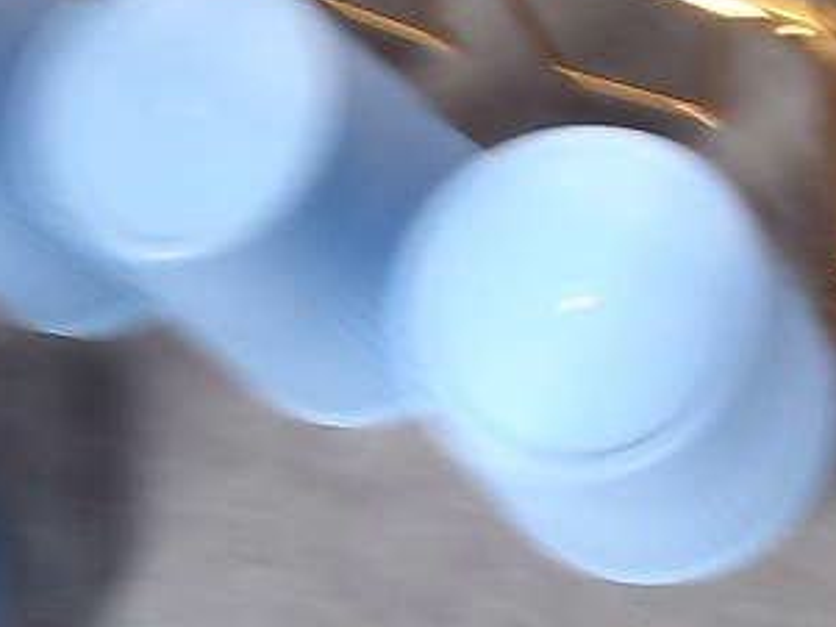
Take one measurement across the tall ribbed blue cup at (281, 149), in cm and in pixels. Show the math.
True span ≈ 5.8 cm
Opposite edges: (158, 300), (362, 51)
Span in the image = √((362 - 158)² + (300 - 51)²) = 322 px
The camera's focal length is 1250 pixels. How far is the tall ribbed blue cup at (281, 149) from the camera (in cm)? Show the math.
Distance = focal length · true span / span in the image = 1250 · 5.8 / 322 = 22.5 cm
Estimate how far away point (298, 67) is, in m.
0.211
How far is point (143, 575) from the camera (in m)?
0.371
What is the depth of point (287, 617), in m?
0.356
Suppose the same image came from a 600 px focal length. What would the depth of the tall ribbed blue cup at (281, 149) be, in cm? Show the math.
Distance = focal length · true span / span in the image = 600 · 5.8 / 322 = 10.8 cm
